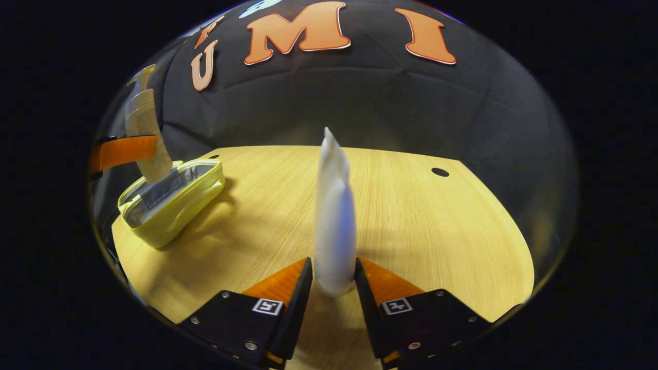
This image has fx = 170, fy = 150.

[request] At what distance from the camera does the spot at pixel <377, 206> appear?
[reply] About 280 mm.
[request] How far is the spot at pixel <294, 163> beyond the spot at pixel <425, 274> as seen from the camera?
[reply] About 277 mm.
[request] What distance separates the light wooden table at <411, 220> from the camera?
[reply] About 245 mm.
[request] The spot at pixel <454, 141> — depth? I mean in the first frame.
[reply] About 401 mm.
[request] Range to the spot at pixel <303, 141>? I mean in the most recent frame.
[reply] About 550 mm.
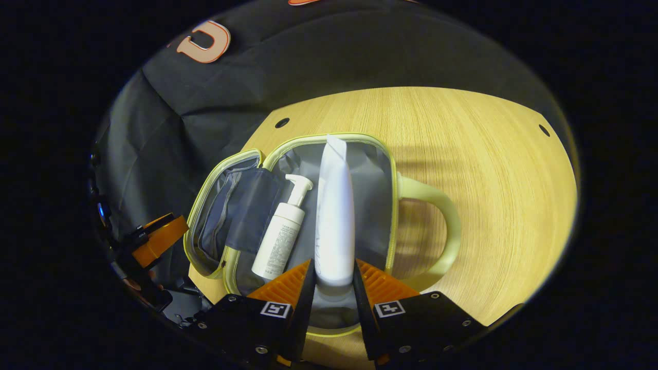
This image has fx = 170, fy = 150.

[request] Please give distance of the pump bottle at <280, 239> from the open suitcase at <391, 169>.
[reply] About 171 mm.
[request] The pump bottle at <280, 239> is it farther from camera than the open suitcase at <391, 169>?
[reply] Yes.
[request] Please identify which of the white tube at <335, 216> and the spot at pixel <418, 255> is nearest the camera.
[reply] The white tube at <335, 216>.
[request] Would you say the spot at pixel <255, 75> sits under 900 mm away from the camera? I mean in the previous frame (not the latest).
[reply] Yes.
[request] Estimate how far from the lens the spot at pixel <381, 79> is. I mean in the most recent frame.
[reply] About 326 mm.
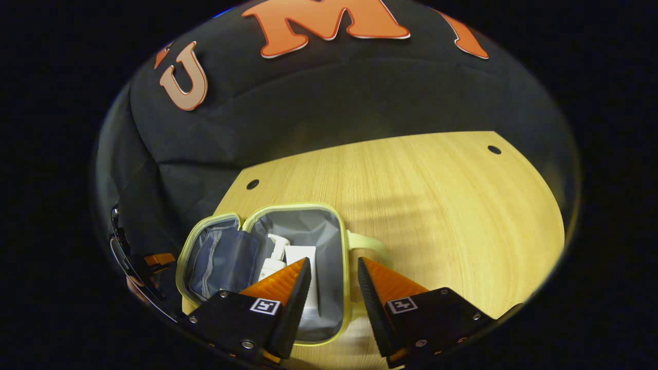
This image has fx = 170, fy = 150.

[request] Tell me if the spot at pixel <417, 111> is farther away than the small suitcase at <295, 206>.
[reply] Yes.
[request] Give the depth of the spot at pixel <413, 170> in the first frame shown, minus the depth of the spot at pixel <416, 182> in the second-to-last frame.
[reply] 216 mm.
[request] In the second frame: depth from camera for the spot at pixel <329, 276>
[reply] About 111 mm.
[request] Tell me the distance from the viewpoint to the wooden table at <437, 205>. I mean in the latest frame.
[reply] About 295 mm.
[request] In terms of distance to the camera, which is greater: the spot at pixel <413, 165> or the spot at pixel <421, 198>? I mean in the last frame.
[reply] The spot at pixel <413, 165>.
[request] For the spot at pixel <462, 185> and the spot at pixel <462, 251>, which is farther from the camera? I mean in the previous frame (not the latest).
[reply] The spot at pixel <462, 185>.
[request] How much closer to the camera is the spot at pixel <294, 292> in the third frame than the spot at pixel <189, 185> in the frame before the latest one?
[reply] 415 mm.
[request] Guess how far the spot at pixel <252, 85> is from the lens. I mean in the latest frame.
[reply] About 303 mm.
